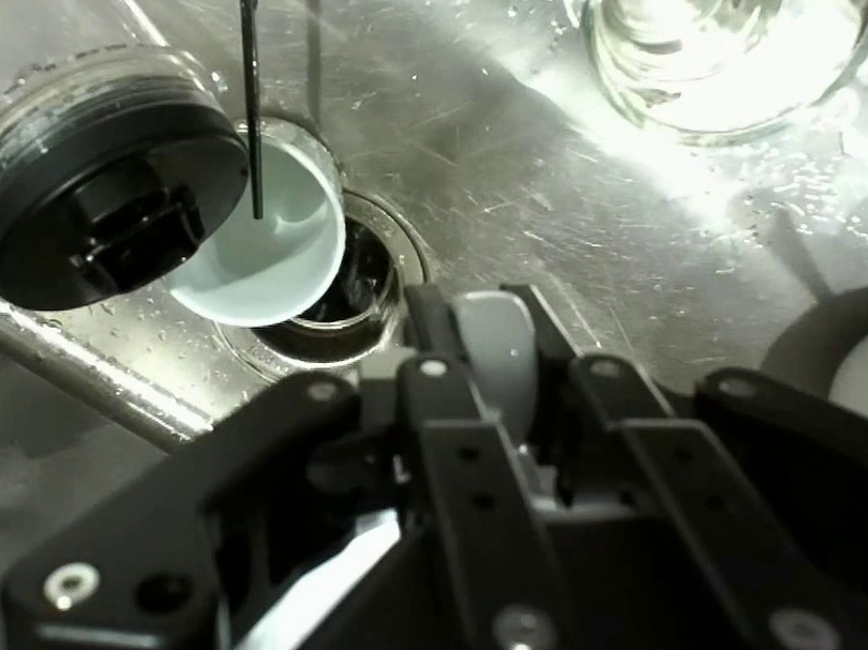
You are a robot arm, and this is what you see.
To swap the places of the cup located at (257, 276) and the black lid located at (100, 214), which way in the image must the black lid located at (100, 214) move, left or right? Right.
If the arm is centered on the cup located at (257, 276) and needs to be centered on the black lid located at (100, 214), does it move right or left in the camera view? Left.
